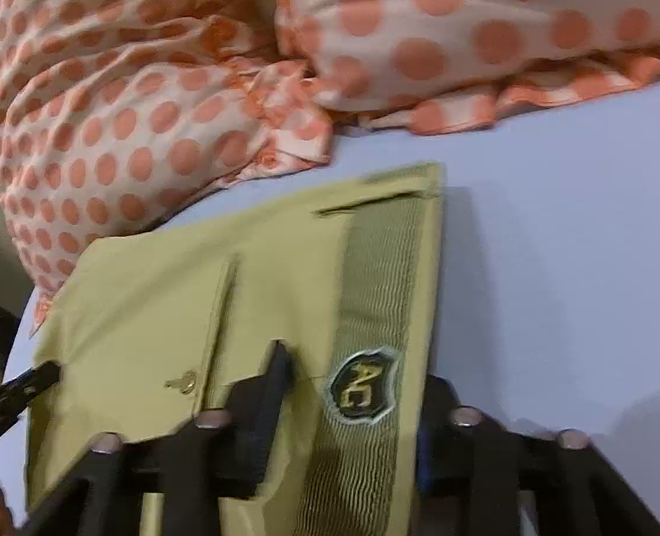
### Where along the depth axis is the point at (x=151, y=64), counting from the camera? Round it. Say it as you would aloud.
twenty-six centimetres

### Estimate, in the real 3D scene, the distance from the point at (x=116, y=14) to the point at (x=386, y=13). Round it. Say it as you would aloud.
twenty-five centimetres

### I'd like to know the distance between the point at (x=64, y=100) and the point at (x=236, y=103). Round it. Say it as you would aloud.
nineteen centimetres

